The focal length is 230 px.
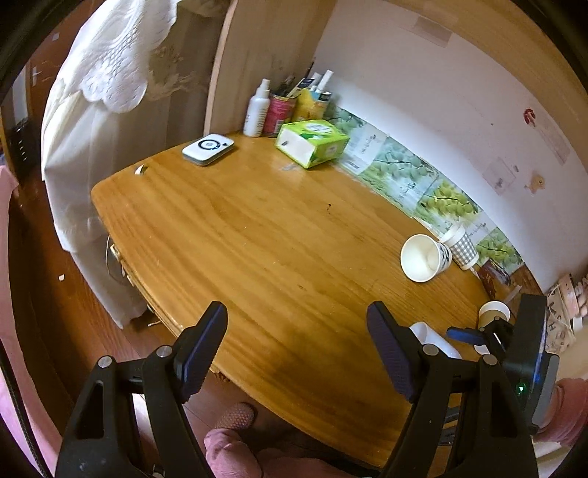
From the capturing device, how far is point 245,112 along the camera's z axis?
0.430m

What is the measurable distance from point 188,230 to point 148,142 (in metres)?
0.290

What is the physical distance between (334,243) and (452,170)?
38.0 cm

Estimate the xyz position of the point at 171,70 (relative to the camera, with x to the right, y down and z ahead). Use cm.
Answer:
(-23.0, -32.8, 27.8)

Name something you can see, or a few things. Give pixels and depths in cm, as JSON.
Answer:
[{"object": "green tissue box", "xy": [312, 142], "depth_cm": 38.3}, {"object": "wooden table", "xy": [257, 228], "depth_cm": 29.7}]

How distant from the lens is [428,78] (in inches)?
13.10

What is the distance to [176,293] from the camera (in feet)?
0.685

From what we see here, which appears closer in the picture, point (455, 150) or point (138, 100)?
point (138, 100)

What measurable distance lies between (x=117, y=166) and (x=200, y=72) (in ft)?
0.851

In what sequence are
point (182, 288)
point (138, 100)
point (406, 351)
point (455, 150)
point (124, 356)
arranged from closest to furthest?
point (406, 351), point (182, 288), point (138, 100), point (455, 150), point (124, 356)

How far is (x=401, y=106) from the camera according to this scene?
413mm

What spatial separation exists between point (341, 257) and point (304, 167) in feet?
0.689

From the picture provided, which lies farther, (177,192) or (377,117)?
(377,117)

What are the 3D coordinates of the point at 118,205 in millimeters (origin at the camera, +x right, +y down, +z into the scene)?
(-250, -57, 244)

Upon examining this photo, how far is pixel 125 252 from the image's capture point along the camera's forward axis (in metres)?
0.212

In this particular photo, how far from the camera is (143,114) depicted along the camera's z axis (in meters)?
0.305

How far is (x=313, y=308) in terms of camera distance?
249 millimetres

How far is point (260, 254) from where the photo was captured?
27.2cm
